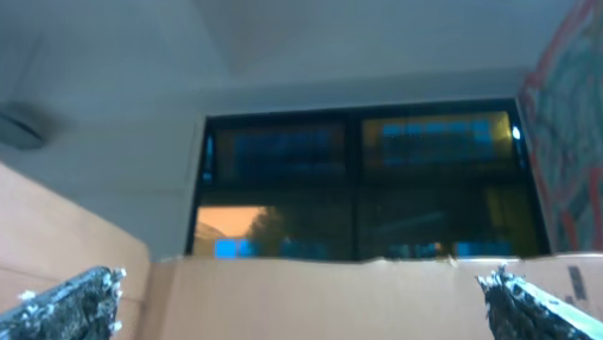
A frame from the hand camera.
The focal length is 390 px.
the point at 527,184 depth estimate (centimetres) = 262
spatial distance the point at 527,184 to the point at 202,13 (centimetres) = 239
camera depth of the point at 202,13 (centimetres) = 220
